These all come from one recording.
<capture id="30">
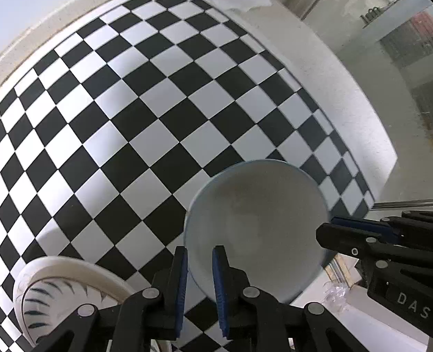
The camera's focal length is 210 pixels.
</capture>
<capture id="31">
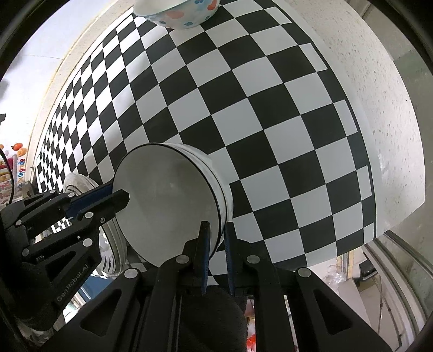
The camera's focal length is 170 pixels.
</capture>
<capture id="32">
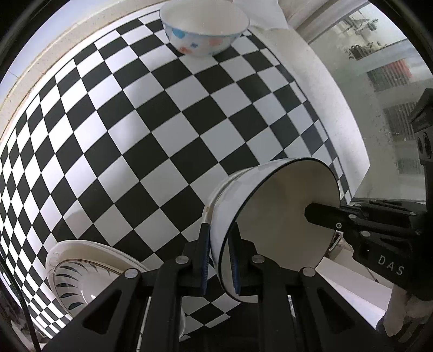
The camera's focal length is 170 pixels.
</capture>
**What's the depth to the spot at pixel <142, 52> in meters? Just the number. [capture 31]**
0.174

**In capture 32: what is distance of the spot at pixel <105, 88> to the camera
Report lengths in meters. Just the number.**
0.150

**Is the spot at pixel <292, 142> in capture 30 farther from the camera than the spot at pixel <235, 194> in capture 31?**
yes

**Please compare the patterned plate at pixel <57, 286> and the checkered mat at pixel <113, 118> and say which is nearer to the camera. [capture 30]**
patterned plate

